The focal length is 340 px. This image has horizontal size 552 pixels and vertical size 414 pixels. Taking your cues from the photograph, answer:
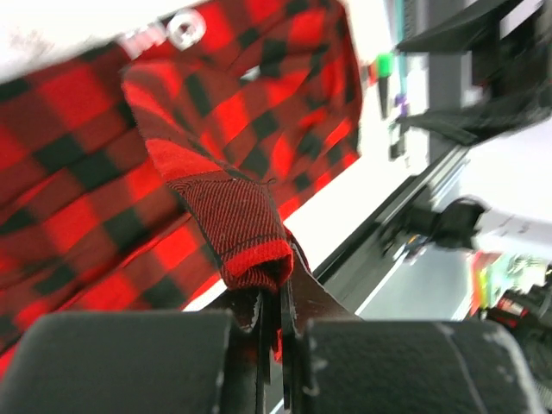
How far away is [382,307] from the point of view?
70.5cm

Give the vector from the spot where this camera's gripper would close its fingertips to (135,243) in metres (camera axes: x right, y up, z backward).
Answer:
(-0.142, -0.016, -0.183)

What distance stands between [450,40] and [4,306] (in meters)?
0.461

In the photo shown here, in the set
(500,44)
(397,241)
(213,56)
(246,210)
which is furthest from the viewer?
(397,241)

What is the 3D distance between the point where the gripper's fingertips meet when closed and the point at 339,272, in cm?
45.8

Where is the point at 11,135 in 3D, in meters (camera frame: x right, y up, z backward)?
(-0.206, 0.056, -0.255)

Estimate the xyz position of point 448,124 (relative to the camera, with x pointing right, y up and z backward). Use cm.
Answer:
(15.8, 7.9, -31.5)

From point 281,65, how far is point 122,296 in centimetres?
30.3

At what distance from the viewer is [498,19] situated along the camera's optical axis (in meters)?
0.292

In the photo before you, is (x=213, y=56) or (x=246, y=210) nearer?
(x=246, y=210)

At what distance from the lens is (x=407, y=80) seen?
59.1cm

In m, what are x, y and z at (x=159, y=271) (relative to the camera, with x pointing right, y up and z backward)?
(-0.124, -0.064, -0.347)

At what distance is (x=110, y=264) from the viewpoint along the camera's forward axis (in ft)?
1.054

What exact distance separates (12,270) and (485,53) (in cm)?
46.2

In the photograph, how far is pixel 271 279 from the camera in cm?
10.0

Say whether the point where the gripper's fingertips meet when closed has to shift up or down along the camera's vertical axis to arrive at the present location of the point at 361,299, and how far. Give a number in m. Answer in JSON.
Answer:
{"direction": "down", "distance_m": 0.155}

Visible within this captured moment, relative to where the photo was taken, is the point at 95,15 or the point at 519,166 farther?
the point at 519,166

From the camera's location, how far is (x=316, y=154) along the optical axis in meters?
0.474

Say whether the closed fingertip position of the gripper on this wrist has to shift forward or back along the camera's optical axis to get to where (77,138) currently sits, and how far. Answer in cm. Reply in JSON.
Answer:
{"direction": "forward", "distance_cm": 13.5}

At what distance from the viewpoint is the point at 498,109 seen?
0.273m

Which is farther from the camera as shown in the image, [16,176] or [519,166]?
[519,166]

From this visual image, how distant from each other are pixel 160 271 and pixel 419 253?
597 mm

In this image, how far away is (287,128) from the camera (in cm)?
43.2

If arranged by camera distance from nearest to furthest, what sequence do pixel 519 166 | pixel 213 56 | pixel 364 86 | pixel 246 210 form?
1. pixel 246 210
2. pixel 213 56
3. pixel 364 86
4. pixel 519 166

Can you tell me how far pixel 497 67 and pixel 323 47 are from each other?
201mm

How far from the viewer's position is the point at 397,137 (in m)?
0.612

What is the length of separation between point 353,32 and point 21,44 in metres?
0.380
